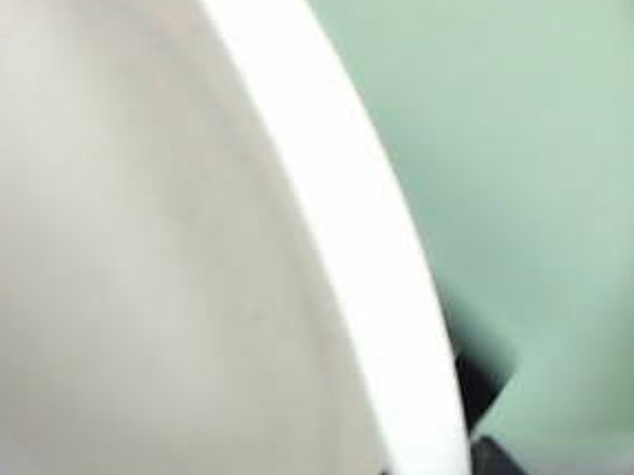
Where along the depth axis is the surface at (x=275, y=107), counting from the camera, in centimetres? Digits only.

8.9

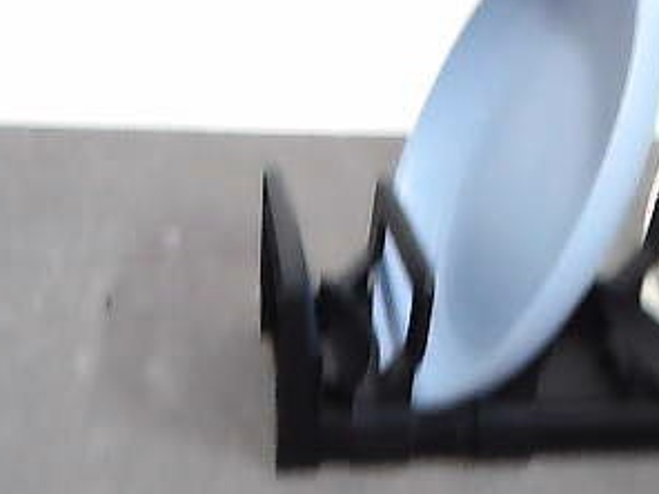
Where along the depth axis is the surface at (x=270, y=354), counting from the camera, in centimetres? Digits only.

45.9

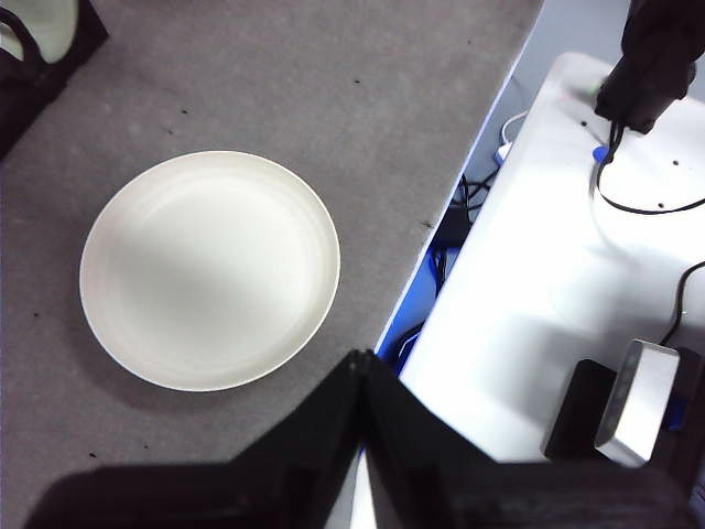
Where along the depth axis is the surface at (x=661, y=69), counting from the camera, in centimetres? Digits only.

39.4

